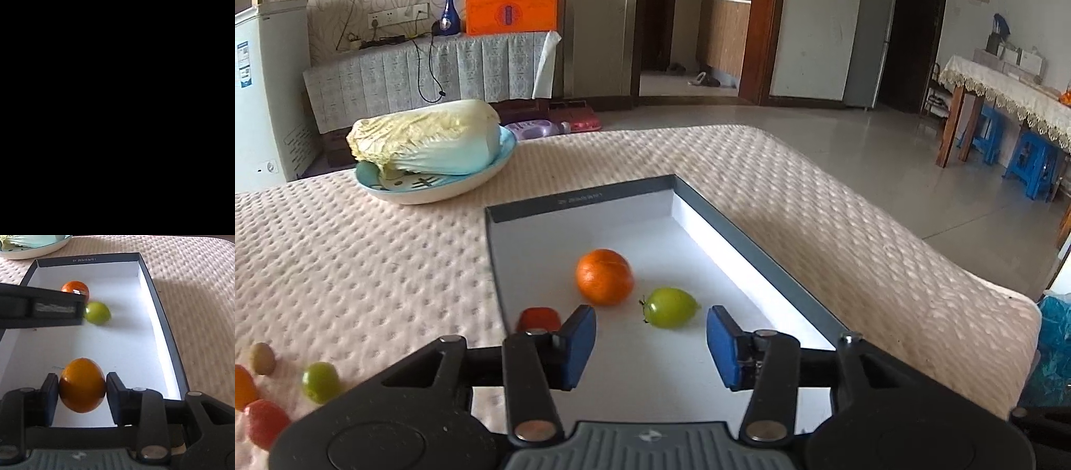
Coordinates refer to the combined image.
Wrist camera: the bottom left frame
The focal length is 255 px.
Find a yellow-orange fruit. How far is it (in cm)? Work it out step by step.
Pixel: (82, 389)
Edge pixels: (82, 358), (82, 413)
Span in pixels = 413 - 358 = 55 px
Real span ≈ 3.1 cm
Distance = focal length · real span / span in pixels = 255 · 3.1 / 55 = 14.4 cm
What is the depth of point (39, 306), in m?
0.122
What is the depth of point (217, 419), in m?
0.072
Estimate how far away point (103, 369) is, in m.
0.251
